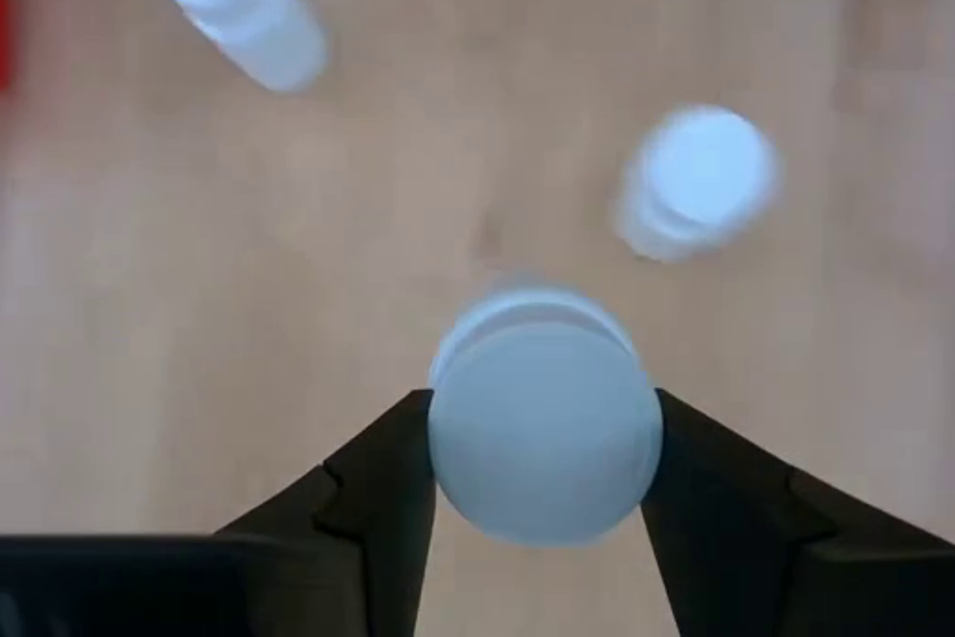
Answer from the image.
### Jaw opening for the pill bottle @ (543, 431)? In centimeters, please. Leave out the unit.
3.4

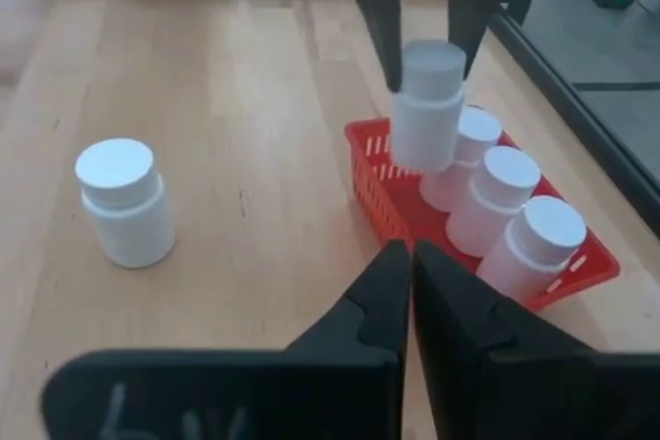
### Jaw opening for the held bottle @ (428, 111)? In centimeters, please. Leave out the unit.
3.9

